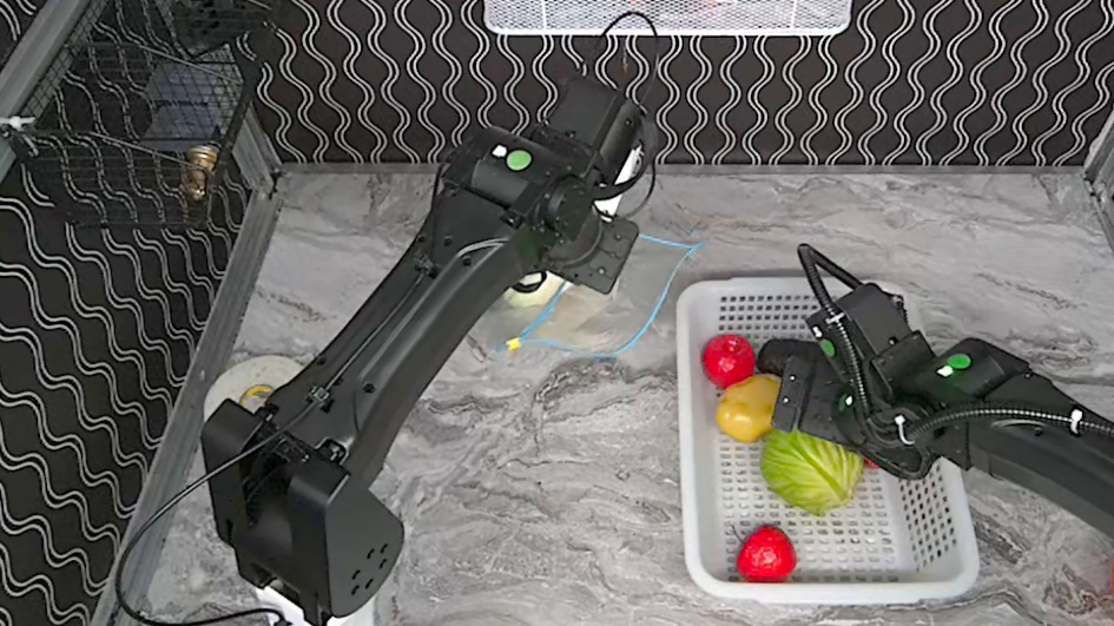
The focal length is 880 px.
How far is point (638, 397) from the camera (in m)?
1.008
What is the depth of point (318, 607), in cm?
49.7
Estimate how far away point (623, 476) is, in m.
0.943
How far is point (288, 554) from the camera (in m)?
0.497
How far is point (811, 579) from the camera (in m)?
0.869
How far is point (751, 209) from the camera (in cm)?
119.1
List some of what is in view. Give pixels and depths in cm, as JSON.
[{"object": "red toy fruit front", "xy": [765, 554], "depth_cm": 83.1}, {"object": "small red toy apple", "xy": [730, 360], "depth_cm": 97.1}]
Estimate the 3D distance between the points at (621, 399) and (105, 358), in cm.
54.3
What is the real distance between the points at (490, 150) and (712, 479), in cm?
50.6
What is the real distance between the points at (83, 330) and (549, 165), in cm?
59.3
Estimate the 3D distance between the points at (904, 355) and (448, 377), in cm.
56.1
